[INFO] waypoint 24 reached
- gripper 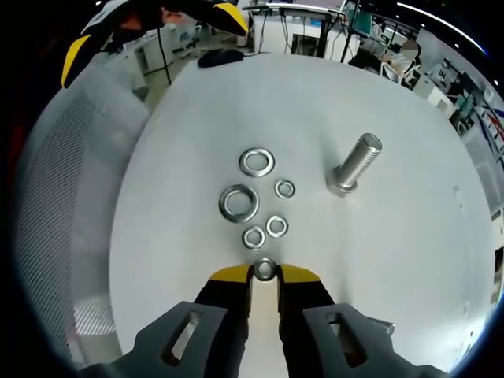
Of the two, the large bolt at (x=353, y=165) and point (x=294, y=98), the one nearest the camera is the large bolt at (x=353, y=165).
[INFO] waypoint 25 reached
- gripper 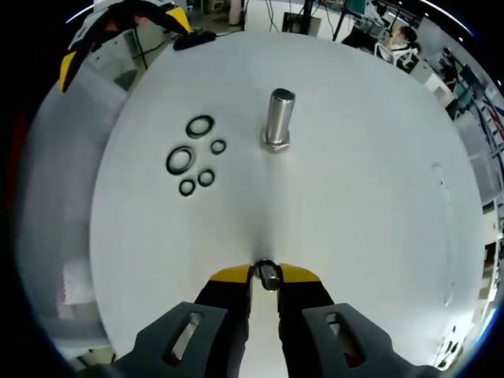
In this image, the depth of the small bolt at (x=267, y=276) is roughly 0.115 m.
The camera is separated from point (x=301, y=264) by 0.135 m.
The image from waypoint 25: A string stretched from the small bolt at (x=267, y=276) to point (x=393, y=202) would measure 0.172 m.
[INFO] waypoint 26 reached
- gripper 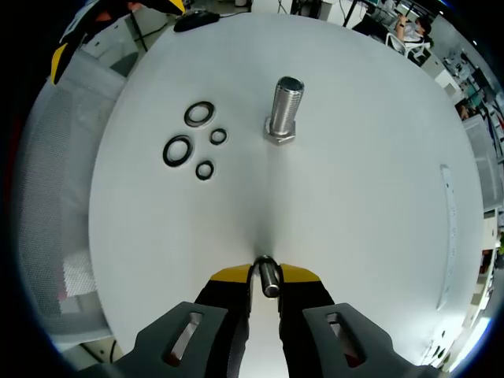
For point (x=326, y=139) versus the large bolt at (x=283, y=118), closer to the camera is the large bolt at (x=283, y=118).
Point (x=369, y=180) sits 0.151 m from the camera.
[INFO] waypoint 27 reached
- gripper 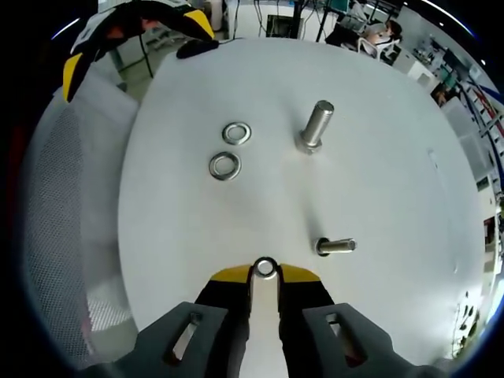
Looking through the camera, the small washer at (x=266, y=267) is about 0.122 m away.
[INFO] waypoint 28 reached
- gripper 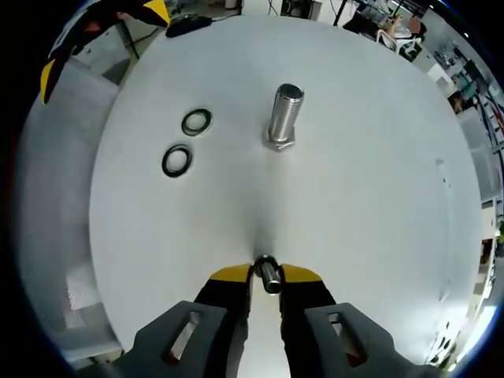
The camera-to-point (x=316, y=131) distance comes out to 0.164 m.
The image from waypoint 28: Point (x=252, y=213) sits 0.143 m from the camera.
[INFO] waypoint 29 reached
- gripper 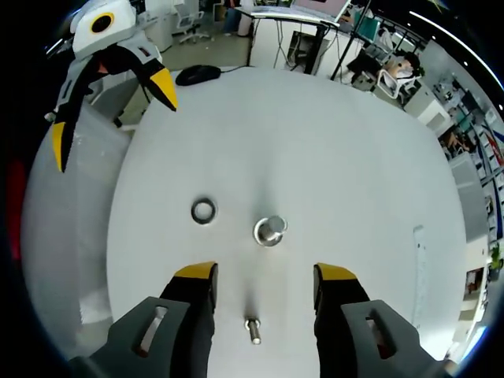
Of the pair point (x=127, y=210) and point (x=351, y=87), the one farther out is point (x=351, y=87).
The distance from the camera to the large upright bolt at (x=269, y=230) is 0.152 m.
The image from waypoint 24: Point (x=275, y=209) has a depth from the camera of 0.145 m.
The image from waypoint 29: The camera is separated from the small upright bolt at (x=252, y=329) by 0.142 m.
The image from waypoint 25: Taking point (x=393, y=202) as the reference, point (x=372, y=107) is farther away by 0.053 m.
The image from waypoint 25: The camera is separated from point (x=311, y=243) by 0.141 m.
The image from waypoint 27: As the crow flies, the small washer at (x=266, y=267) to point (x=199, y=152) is 0.145 m.
